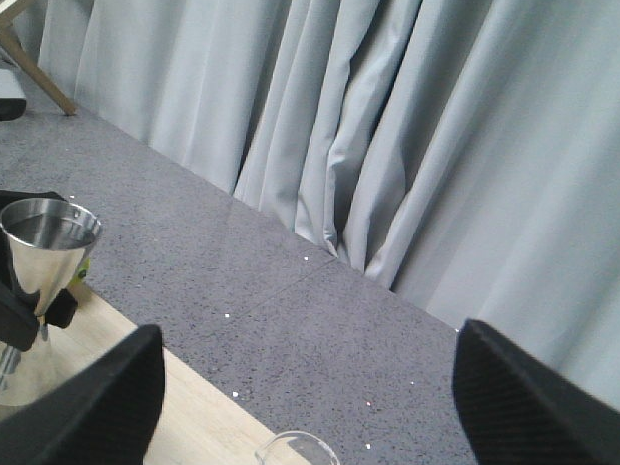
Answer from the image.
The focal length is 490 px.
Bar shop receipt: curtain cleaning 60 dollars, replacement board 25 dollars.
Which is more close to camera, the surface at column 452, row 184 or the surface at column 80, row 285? The surface at column 80, row 285
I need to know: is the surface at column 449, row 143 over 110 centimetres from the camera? No
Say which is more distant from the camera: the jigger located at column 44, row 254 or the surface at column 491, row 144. The surface at column 491, row 144
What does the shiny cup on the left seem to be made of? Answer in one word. Metal
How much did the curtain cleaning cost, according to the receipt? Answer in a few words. 60 dollars
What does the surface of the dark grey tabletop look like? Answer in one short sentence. It is grey with fine speckles all over.
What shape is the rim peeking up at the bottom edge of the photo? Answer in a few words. Round, like a ring
